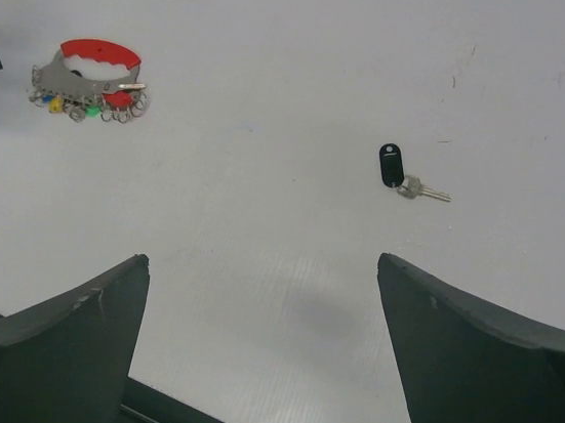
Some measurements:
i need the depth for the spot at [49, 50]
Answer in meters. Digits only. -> 0.520
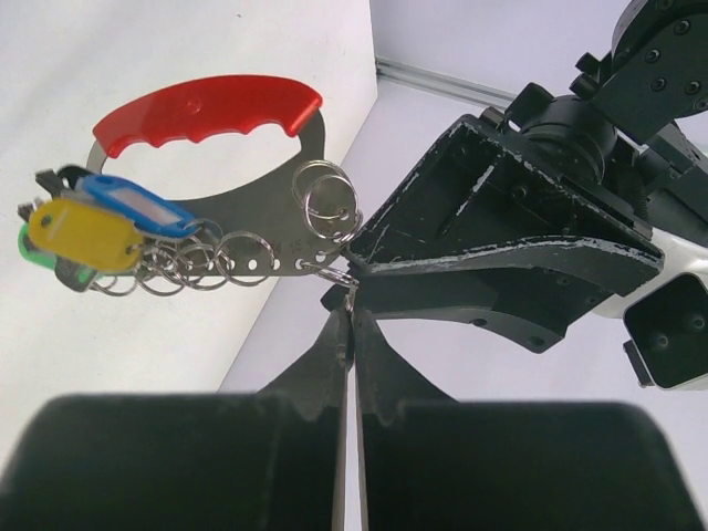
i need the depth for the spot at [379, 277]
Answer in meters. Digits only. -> 0.179
